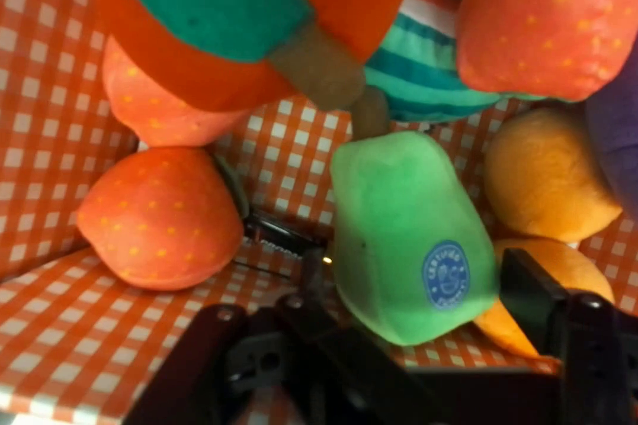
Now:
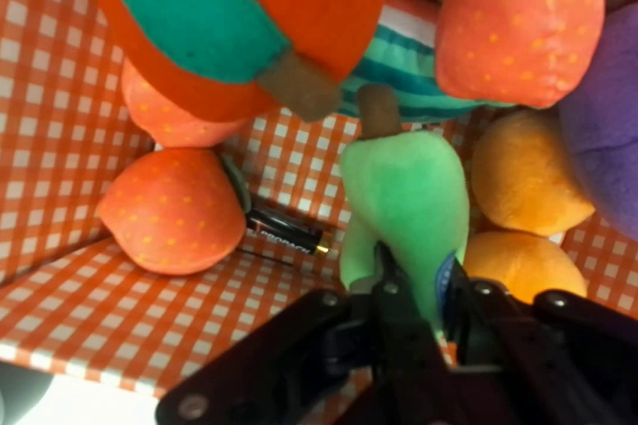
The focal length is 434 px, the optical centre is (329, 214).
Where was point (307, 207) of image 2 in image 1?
[306, 214]
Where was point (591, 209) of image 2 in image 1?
[618, 213]
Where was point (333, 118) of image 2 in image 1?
[335, 117]
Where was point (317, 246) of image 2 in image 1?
[322, 257]
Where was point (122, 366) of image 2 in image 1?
[100, 402]
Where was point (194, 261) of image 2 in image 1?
[187, 274]
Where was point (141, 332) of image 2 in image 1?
[123, 358]
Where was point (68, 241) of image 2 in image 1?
[36, 253]
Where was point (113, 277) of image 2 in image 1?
[89, 294]
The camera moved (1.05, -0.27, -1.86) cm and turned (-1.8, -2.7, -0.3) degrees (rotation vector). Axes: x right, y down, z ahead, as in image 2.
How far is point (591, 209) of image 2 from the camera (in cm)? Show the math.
In image 1: (618, 213)
Lens distortion: small
With the camera's turn undone = (618, 213) rotated by (1.8, 2.7, 0.3) degrees = (649, 201)
Disparity in x = 649 − 591 = 58 px
Pixels from centre = 649 − 329 = 320 px
Depth = (focal length × move right − pixels from centre × move ahead) / disparity = (434 × 1.05 − 320 × (-1.86)) / 58 = (455.7 − (-595.2)) / 58 = 1050.9 / 58 = 18.1 cm
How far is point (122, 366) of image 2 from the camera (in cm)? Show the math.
In image 1: (100, 402)
Lens distortion: small
With the camera's turn undone = (100, 402) rotated by (1.8, 2.7, 0.3) degrees = (127, 381)
Disparity in y = 381 − 366 = 15 px
Pixels from centre = 381 − 214 = 167 px
Depth = (focal length × move down − pixels from centre × move ahead) / disparity = (434 × (-0.27) − 167 × (-1.86)) / 15 = (-117.18 − (-310.62)) / 15 = 193.44 / 15 = 12.9 cm
